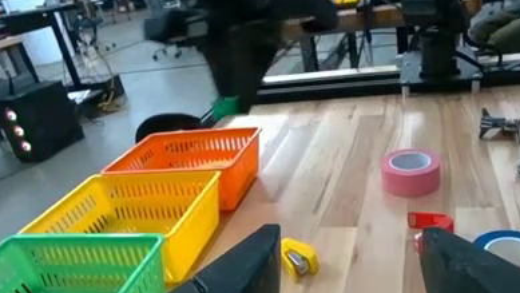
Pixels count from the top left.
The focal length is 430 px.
> How far from the tips of my gripper is the pink roll (mm)? Just the number.
369
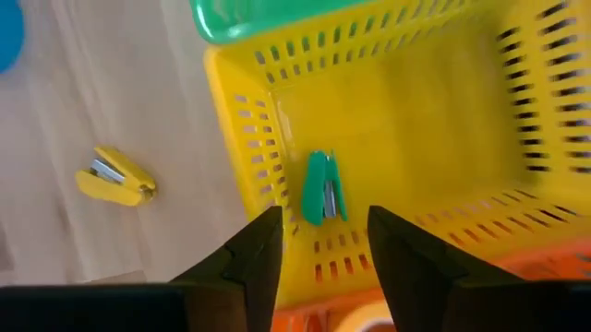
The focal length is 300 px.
> How far from the tips of my gripper is the yellow stapler (mm)? Just the number.
130
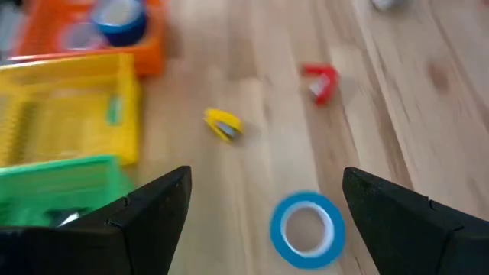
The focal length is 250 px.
> How far from the tips of my gripper is the blue tape roll located at (311, 260) (mm)? Just the number.
124
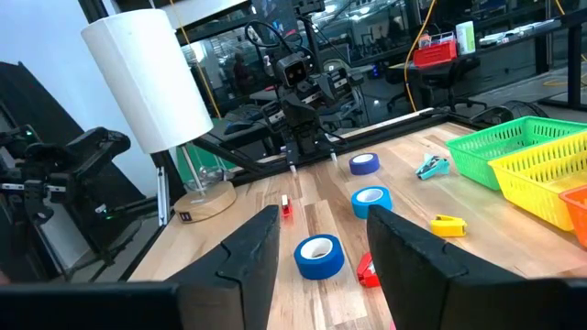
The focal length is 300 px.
> How far from the tips of my gripper is the yellow basket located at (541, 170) (mm)? Just the number.
427
